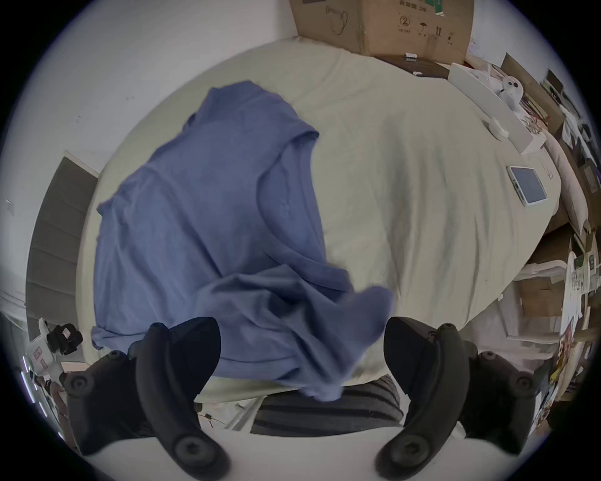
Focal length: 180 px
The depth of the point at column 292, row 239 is 18.7 centimeters.
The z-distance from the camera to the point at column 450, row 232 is 14.9 centimeters.
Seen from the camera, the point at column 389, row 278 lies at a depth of 15.4 centimeters.
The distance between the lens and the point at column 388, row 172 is 18.1 centimeters.
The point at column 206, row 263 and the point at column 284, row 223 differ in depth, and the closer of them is the point at column 284, row 223.
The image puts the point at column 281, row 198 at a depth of 21.1 centimeters.
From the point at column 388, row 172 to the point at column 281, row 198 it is 13.1 centimeters.
